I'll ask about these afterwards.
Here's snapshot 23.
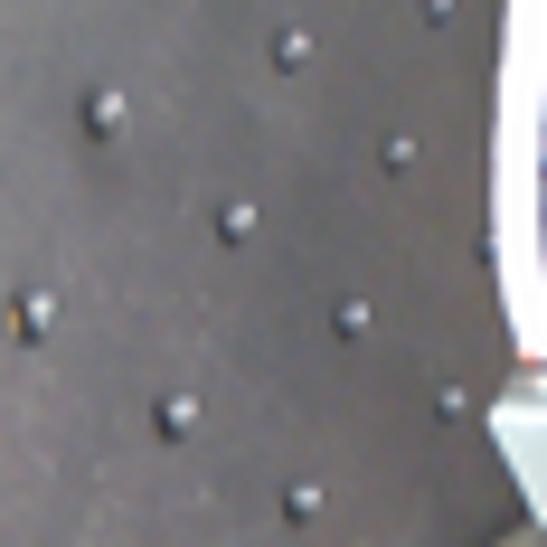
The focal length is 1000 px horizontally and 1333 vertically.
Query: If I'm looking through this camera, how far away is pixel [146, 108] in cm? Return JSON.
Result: {"estimate_cm": 13.9}
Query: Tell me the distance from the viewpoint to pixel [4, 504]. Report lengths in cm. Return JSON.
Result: {"estimate_cm": 12.3}
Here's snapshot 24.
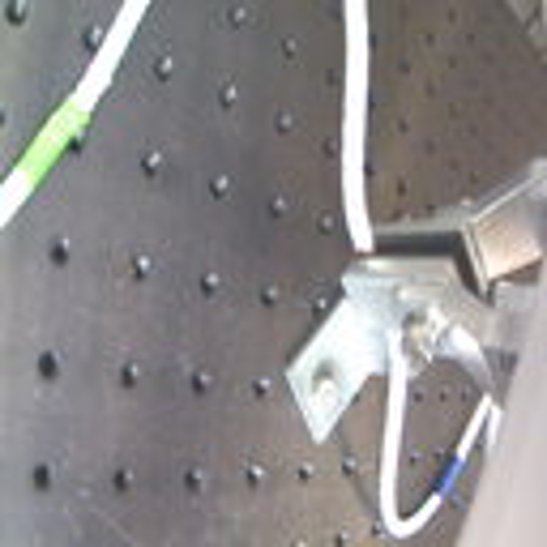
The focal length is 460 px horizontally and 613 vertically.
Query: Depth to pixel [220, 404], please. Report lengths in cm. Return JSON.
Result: {"estimate_cm": 14.1}
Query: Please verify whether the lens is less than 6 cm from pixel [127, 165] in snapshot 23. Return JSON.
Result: {"estimate": false}
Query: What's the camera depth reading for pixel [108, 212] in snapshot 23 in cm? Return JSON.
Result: {"estimate_cm": 13.4}
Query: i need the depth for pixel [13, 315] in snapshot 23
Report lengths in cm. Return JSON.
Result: {"estimate_cm": 12.6}
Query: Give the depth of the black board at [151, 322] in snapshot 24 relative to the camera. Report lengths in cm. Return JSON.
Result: {"estimate_cm": 12.7}
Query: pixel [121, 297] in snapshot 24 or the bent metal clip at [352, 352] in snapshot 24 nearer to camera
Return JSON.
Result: {"estimate": "pixel [121, 297] in snapshot 24"}
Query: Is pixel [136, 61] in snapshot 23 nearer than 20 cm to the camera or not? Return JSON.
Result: {"estimate": true}
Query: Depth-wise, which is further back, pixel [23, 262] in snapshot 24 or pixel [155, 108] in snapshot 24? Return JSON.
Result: {"estimate": "pixel [155, 108] in snapshot 24"}
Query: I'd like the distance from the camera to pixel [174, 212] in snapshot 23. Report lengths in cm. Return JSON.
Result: {"estimate_cm": 14.0}
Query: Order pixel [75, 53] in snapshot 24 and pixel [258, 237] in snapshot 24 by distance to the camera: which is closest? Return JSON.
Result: {"estimate": "pixel [75, 53] in snapshot 24"}
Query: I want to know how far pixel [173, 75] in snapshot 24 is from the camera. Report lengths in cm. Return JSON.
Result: {"estimate_cm": 13.2}
